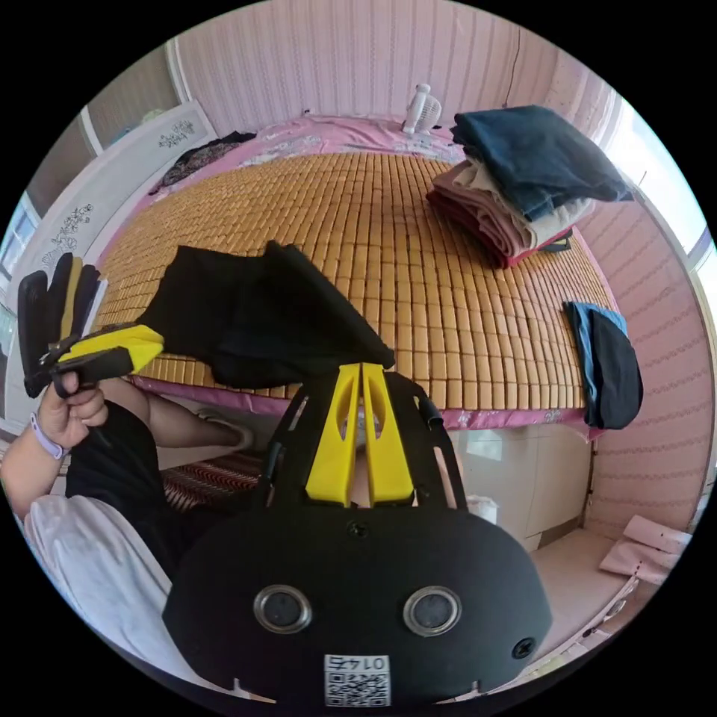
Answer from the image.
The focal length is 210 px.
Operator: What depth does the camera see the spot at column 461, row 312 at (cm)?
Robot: 32 centimeters
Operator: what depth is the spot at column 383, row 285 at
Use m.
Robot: 0.33 meters
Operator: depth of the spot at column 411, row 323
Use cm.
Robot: 31 centimeters
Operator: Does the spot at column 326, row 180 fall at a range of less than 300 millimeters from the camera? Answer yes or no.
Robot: No
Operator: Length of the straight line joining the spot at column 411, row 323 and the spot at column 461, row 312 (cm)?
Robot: 9 centimeters
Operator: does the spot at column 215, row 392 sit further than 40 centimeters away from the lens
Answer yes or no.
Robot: No
